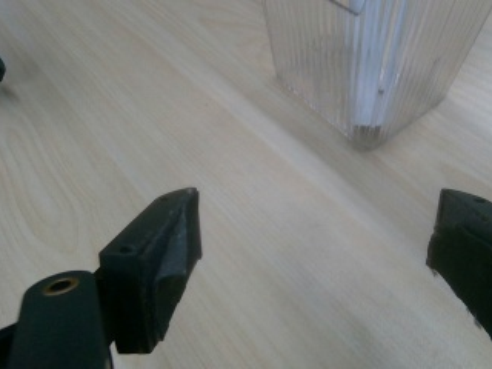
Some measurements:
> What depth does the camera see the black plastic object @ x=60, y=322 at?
about 6.6 cm
